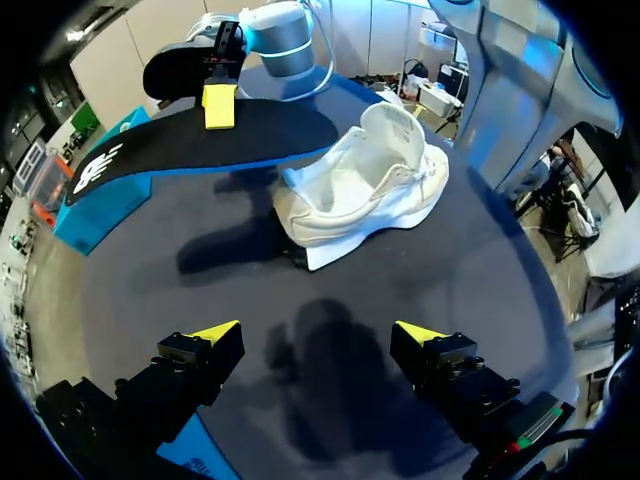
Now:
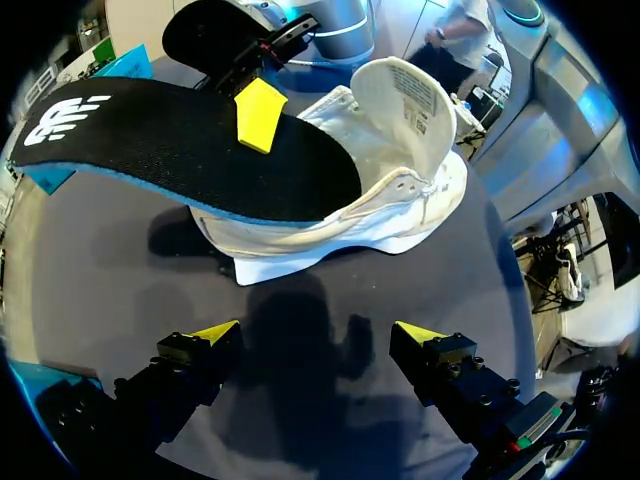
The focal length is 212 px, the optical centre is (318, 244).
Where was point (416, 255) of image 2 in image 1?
[427, 227]
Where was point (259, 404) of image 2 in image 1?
[347, 360]
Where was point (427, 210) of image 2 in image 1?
[424, 190]
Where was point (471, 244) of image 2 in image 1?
[466, 208]
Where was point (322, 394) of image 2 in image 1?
[390, 338]
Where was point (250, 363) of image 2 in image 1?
[334, 329]
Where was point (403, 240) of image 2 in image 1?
[413, 216]
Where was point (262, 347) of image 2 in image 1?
[340, 314]
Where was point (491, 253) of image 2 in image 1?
[485, 210]
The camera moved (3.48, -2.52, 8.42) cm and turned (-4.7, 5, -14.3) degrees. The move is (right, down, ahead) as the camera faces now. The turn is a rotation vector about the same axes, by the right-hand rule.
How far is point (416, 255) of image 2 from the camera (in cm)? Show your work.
Same point in image 1: (427, 227)
Lens distortion: too large to triangulate
Depth by eye ≈ 21.3 cm
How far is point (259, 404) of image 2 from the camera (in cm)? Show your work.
Same point in image 1: (347, 360)
Lens distortion: too large to triangulate
Depth by eye ≈ 14.4 cm
